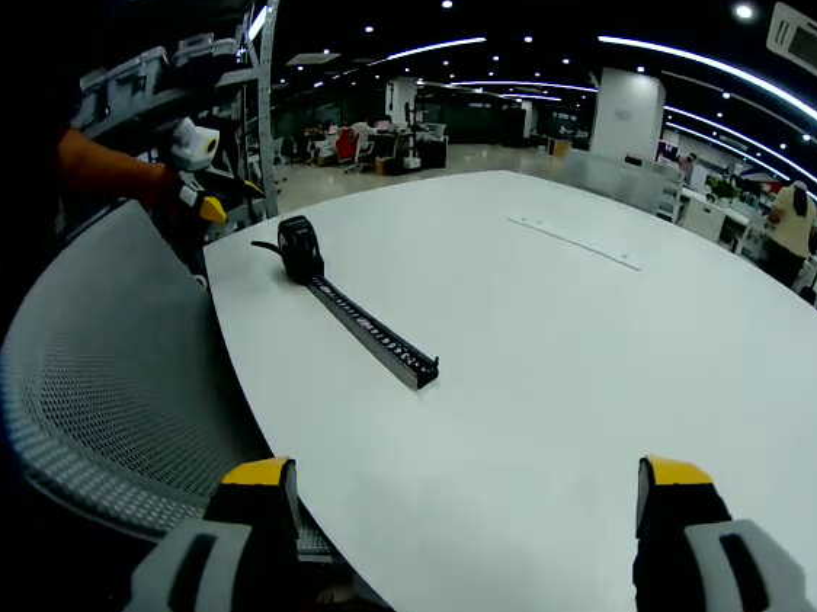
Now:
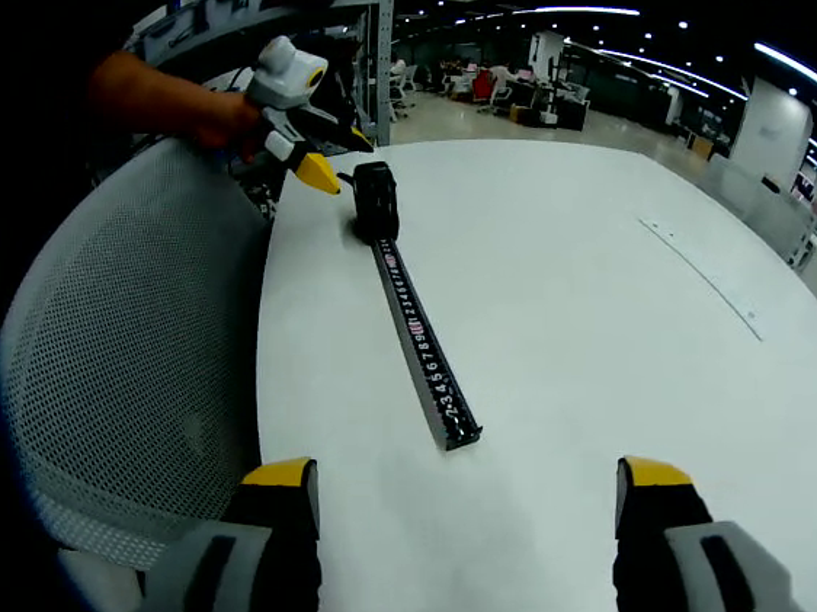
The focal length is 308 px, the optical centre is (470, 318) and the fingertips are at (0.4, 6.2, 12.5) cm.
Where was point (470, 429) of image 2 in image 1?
[430, 365]
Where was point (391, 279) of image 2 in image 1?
[332, 300]
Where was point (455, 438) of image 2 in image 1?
[422, 377]
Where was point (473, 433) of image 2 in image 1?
[433, 368]
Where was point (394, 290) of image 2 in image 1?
[337, 306]
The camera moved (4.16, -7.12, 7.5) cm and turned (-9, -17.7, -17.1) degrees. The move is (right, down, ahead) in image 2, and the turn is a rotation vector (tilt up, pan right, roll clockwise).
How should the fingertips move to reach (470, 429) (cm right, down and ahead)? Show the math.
Same point in image 1: (430, 365)
Lens distortion: small
With the camera's turn undone = (430, 365) rotated by (9, 17.7, 17.1) degrees = (520, 317)
Shift in y = 317 - 429 = -112 px
Pixels from centre = 317 - 318 = -1 px
Depth = (focal length * move down - pixels from centre * move ahead) / shift = (308 * (-7.12) - (-1) * 7.5) / (-112) = (-2192.96 - (-7.5)) / (-112) = -2185.46 / (-112) = 19.5 cm
Right of the camera ~ 0.0 cm
Down from the camera ~ 7.3 cm
From the fingertips = (right, down, depth) - fingertips = (0.0, 7.3, 19.5) - (0.4, 6.2, 12.5) = (-0.4, 1.1, 7.0) cm
Between the fingers? no
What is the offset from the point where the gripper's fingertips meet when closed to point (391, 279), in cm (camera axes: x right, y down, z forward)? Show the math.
Same point in image 1: (332, 300)
Lens distortion: too large to triangulate
Depth ~ 28.8 cm
Right of the camera = (x - centre x) * depth / focal length = (391 - 470) * 28.8 / 308 = -7.4 cm
Down from the camera = (y - centre y) * depth / focal length = (279 - 318) * 28.8 / 308 = -3.6 cm
From the fingertips = (right, down, depth) - fingertips = (-7.4, -3.6, 28.8) - (0.4, 6.2, 12.5) = (-7.8, -9.8, 16.3) cm
Between the fingers? no
